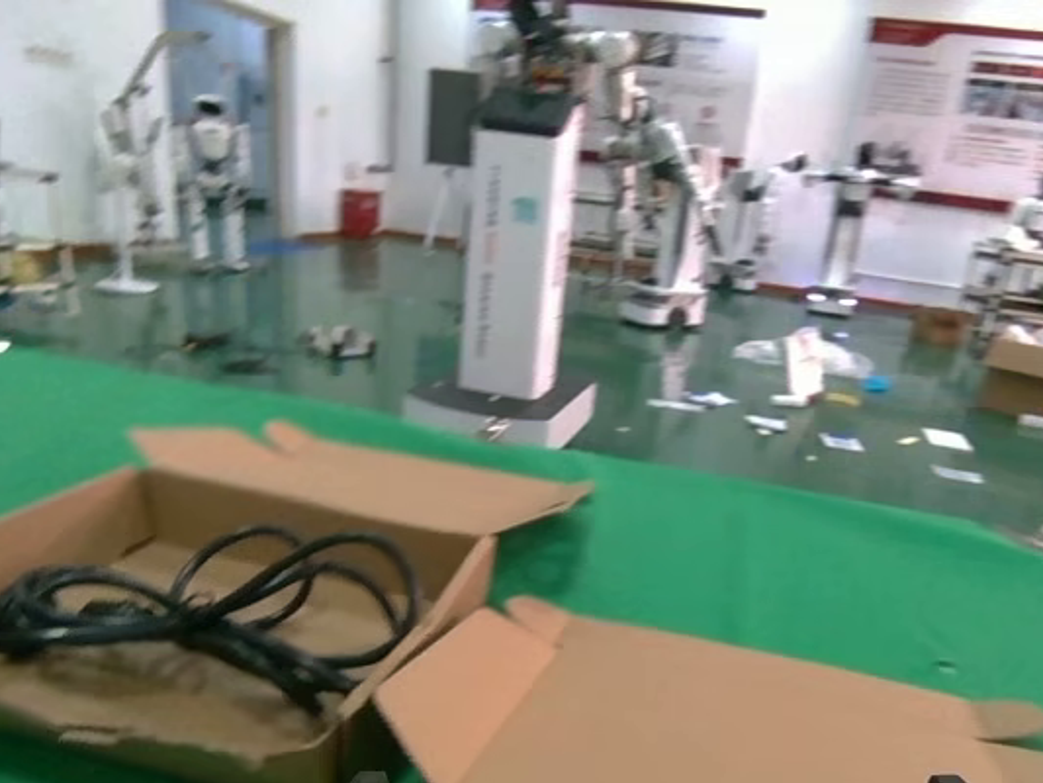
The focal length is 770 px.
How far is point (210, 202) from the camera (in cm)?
559.2
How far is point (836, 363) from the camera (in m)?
4.878
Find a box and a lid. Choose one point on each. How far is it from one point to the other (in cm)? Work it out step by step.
Box: at (157, 705), depth ~ 37.0 cm
Lid: at (435, 488), depth ~ 60.8 cm
Difference in the image plane ~ 13.3 cm
Depth difference = 60.8 - 37.0 = 23.8 cm
Total distance = sqrt(difference in the image plane**2 + depth difference**2) = sqrt(13.3**2 + 23.8**2) = 27.3 cm
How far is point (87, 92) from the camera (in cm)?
486.8
